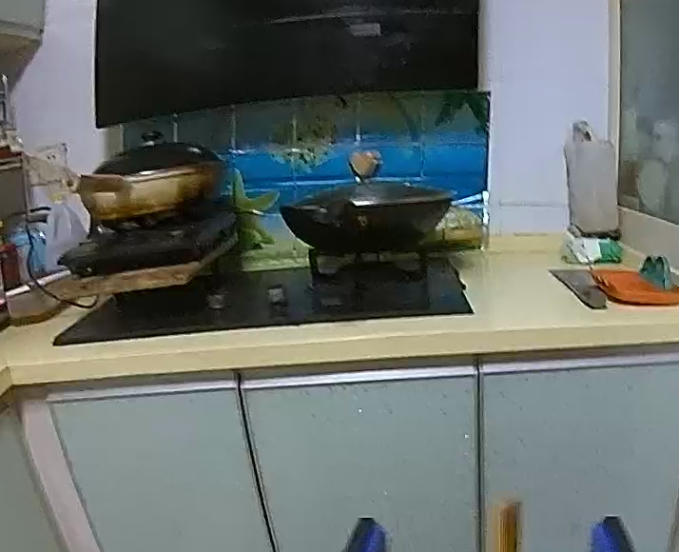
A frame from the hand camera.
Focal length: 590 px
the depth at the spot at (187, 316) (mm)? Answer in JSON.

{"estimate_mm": 1000}

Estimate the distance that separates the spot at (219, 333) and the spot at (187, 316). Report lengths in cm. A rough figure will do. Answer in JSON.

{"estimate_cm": 11}

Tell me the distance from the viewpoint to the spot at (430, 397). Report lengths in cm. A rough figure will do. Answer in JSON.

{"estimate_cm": 85}

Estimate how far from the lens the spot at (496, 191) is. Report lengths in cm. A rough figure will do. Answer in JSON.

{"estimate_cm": 133}

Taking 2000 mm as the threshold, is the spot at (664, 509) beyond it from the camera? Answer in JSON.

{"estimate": false}

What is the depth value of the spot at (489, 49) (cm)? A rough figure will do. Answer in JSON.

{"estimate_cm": 126}

